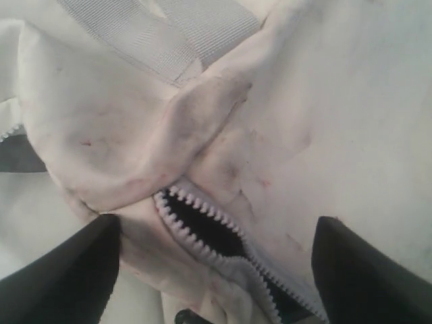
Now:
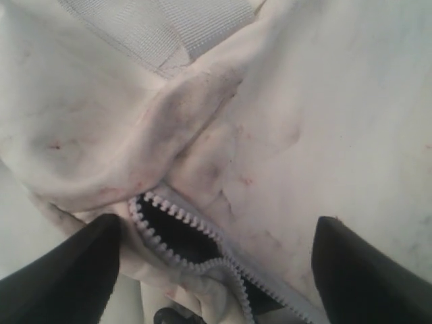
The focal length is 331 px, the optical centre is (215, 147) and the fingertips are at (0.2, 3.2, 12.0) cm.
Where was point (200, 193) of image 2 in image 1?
[221, 191]
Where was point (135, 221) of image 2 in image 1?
[162, 216]
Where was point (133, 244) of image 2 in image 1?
[161, 241]
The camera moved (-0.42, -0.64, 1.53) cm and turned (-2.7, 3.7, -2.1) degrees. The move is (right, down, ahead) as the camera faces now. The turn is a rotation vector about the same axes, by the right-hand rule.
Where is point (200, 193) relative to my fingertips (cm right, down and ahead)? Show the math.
Same point in image 1: (221, 191)
Lens distortion: small
Corrected for the turn = (221, 191) rotated by (2.7, -3.7, 2.1) degrees = (198, 175)
Disparity in y = 175 - 193 = -18 px
Pixels from centre = 175 - 147 = 28 px
Depth = (focal length * move down - pixels from centre * move ahead) / disparity = (331 * (-0.64) - 28 * 1.53) / (-18) = (-211.84 - 42.84) / (-18) = -254.68 / (-18) = 14.1 cm
Right of the camera = (x - centre x) * depth / focal length = (200 - 215) * 14.1 / 331 = -0.6 cm
Down from the camera = (y - centre y) * depth / focal length = (193 - 147) * 14.1 / 331 = 2.0 cm
Offset = (right, down, depth) - fingertips = (-0.6, 2.0, 14.1) - (0.2, 3.2, 12.0) = (-0.8, -1.2, 2.1) cm
Is that point where the fingertips would close? no
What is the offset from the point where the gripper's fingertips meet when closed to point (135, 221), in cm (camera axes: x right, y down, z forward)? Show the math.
Same point in image 1: (162, 216)
Lens distortion: small
Corrected for the turn = (162, 216) rotated by (2.7, -3.7, 2.1) degrees = (138, 198)
Disparity in y = 198 - 221 = -23 px
Pixels from centre = 198 - 147 = 51 px
Depth = (focal length * move down - pixels from centre * move ahead) / disparity = (331 * (-0.64) - 51 * 1.53) / (-23) = (-211.84 - 78.03) / (-23) = -289.87 / (-23) = 12.6 cm
Right of the camera = (x - centre x) * depth / focal length = (135 - 215) * 12.6 / 331 = -3.0 cm
Down from the camera = (y - centre y) * depth / focal length = (221 - 147) * 12.6 / 331 = 2.8 cm
Offset = (right, down, depth) - fingertips = (-3.0, 2.8, 12.6) - (0.2, 3.2, 12.0) = (-3.2, -0.4, 0.6) cm
Is that point where the fingertips would close? maybe
